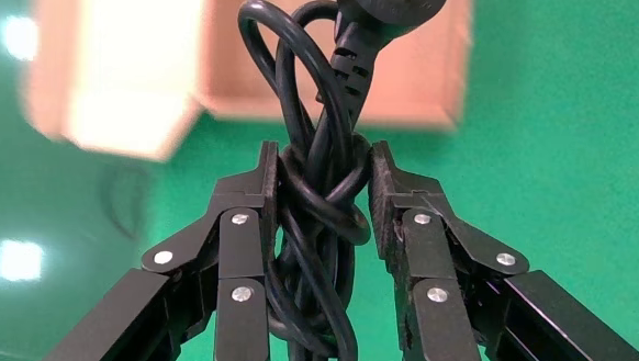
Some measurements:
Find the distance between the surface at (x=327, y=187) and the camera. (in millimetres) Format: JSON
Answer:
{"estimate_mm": 153}
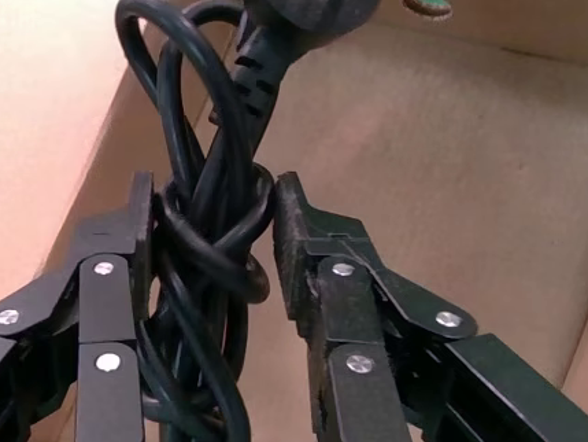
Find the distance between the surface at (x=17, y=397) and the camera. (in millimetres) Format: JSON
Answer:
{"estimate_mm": 94}
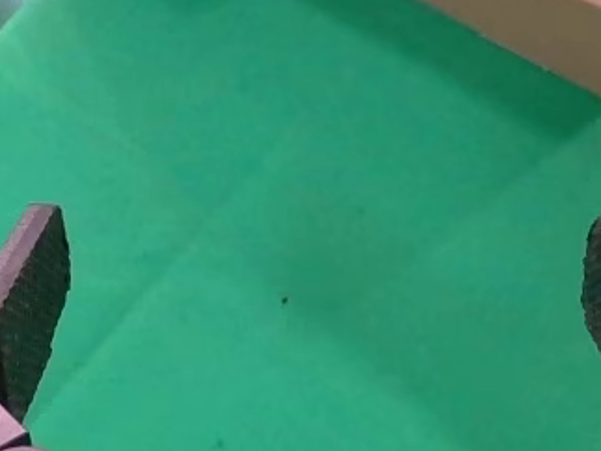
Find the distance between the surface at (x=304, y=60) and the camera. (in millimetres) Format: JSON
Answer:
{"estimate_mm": 353}
